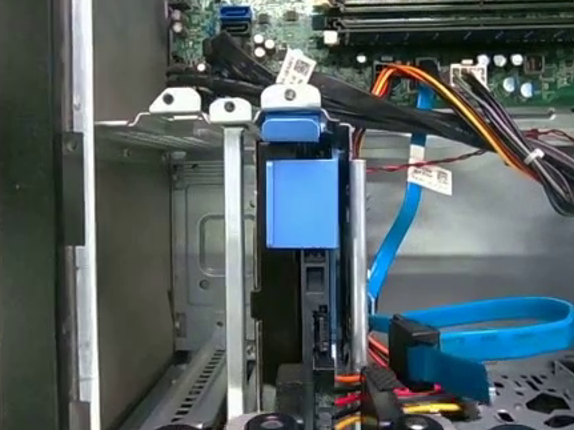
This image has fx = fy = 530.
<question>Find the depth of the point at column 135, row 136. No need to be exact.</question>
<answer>about 8 inches</answer>
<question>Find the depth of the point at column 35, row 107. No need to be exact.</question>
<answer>about 6 inches</answer>
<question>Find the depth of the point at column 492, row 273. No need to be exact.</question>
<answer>about 12 inches</answer>
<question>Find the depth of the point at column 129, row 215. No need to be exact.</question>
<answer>about 9 inches</answer>
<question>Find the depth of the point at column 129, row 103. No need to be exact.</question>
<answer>about 9 inches</answer>
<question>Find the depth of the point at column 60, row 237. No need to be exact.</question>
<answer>about 6 inches</answer>
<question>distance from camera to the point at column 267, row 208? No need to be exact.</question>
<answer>about 6 inches</answer>
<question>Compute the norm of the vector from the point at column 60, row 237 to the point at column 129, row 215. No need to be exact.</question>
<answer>about 4 inches</answer>
